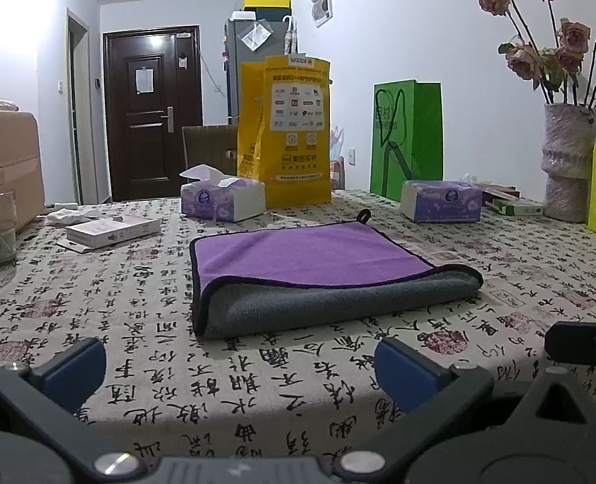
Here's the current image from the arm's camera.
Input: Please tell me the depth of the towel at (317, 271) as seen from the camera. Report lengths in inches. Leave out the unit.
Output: 19.3
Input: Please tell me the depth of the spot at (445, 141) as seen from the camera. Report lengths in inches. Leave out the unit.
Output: 55.9
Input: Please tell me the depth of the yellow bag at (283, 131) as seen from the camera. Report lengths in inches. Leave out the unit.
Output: 31.4
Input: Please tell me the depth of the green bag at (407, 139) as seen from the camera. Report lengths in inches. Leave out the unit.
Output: 34.4
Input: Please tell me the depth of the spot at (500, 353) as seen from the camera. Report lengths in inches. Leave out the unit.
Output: 12.2
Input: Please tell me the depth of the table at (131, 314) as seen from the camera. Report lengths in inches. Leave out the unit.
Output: 15.0
